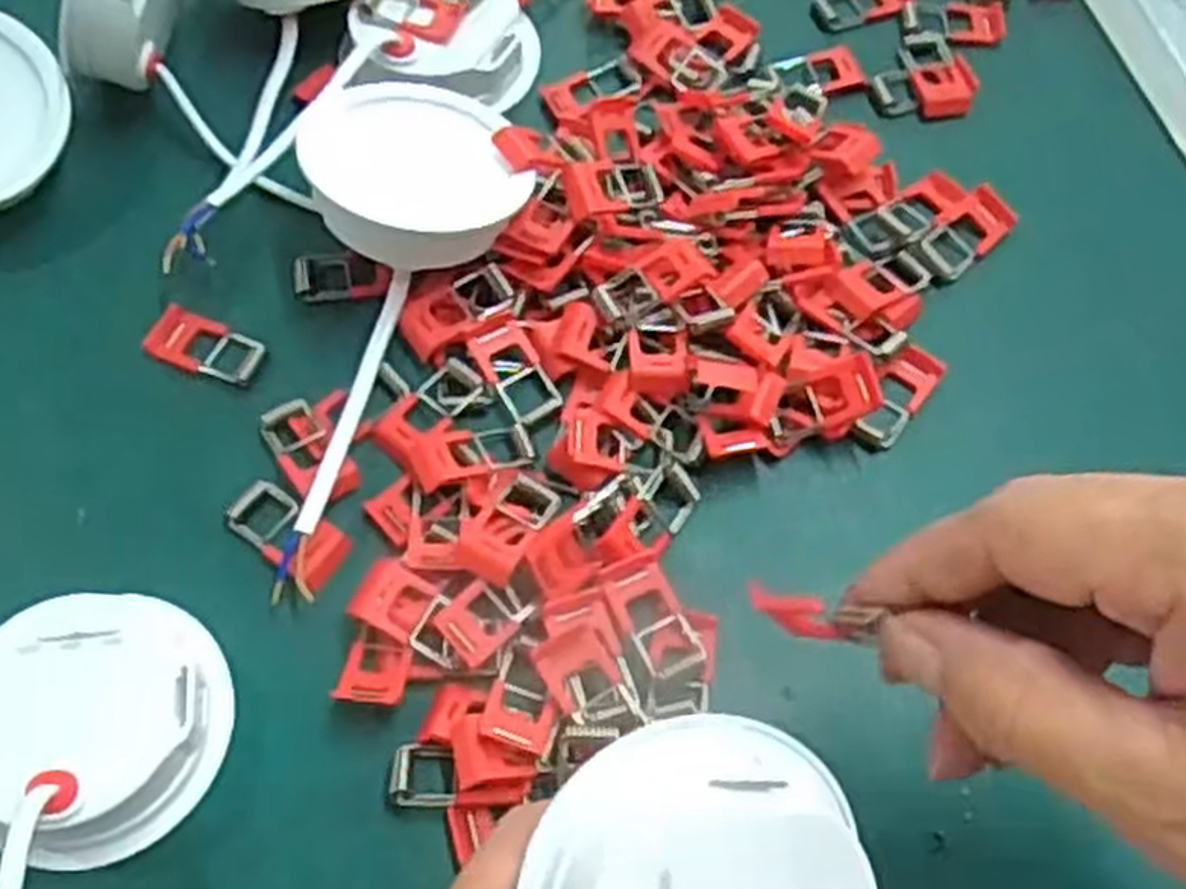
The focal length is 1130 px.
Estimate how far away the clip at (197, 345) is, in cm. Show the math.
Edge pixels: (151, 326), (258, 370)
Actual size ≈ 3.7 cm
Apparent size = √((258 - 151)² + (370 - 326)²) = 116 px
Depth = focal length × actual size / apparent size = 1130 × 3.7 / 116 = 36.0 cm
